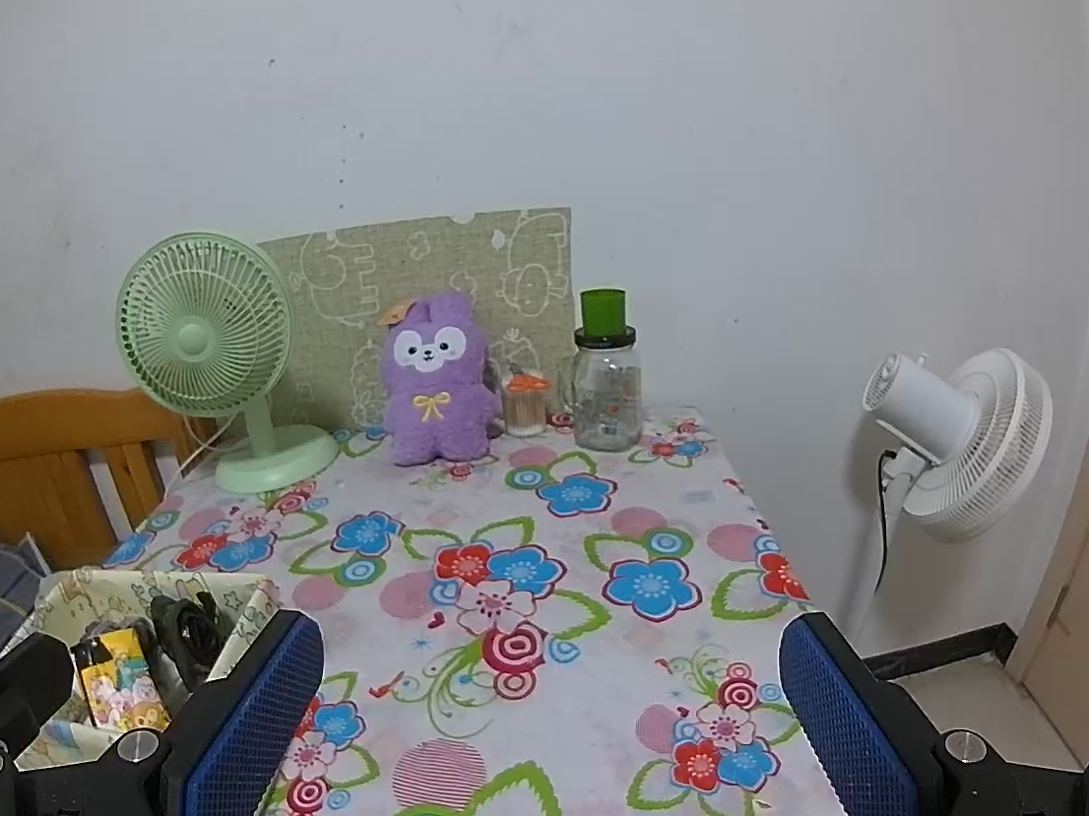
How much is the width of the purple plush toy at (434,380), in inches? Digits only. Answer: 5.0
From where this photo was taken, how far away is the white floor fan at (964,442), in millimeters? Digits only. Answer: 678
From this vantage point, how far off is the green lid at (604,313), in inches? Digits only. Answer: 26.3
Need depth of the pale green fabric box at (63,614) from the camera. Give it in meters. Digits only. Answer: 0.340
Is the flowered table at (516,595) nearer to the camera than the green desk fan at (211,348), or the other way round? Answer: flowered table
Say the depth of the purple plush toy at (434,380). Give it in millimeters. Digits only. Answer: 712
